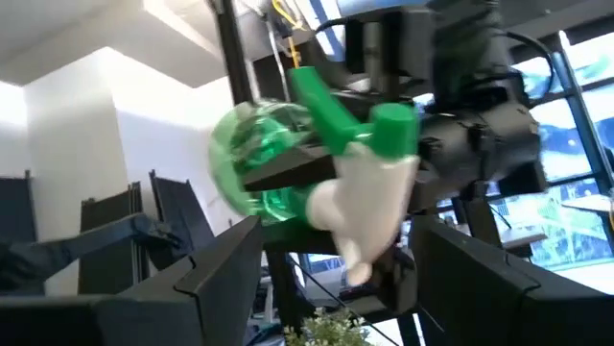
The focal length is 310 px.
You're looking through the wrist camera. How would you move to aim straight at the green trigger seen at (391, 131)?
right by 0.6 inches and up by 1.3 inches

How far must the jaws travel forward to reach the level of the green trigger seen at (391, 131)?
0.2 inches

